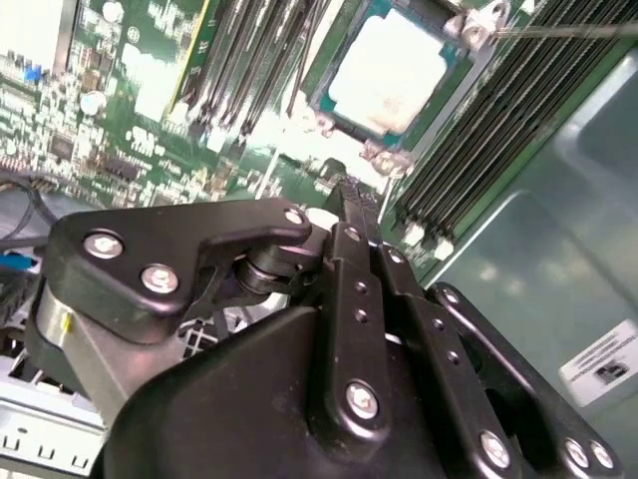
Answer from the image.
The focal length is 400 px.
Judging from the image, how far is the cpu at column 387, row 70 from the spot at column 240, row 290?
12.5cm
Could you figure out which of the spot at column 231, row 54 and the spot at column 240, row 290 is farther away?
the spot at column 231, row 54
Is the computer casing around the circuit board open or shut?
Open, with the board exposed
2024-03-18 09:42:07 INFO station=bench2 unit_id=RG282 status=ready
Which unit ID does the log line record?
The log line records the unit ID RG282.
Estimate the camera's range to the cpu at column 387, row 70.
17.8cm
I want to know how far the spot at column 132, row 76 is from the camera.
19.0cm
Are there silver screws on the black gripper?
Yes, the black gripper has several silver screws.
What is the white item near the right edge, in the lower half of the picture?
A printed label
